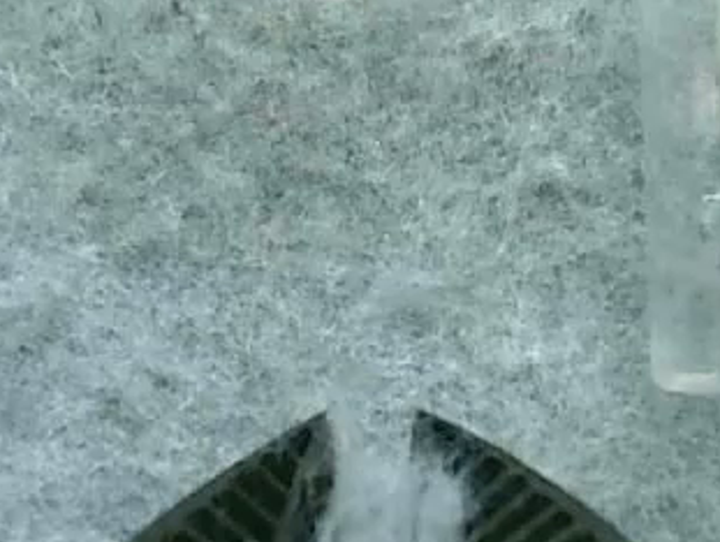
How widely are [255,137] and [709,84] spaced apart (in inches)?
2.35

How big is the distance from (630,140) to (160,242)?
63mm

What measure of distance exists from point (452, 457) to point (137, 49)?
67mm

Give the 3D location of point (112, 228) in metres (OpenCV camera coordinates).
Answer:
(-0.032, -0.006, 0.137)

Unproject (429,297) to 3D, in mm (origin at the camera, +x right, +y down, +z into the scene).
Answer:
(9, 3, 135)

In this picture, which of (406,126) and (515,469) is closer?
(515,469)

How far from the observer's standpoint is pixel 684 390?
5.23 inches

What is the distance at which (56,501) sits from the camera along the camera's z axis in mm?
135

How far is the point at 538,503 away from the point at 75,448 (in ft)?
0.199

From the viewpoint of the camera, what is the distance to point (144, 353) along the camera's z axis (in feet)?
0.446

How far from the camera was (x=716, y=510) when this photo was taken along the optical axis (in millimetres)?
131

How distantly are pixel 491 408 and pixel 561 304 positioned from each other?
0.016 metres

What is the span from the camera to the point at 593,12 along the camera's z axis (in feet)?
0.449

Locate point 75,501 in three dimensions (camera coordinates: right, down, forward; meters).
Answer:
(-0.036, 0.029, 0.135)

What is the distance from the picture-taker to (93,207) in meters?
0.137

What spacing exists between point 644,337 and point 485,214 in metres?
0.026

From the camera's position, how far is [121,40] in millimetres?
139

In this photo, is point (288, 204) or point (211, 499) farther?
point (288, 204)

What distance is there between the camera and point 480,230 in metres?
0.135

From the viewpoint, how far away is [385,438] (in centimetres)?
13.4

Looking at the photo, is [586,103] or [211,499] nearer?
[211,499]
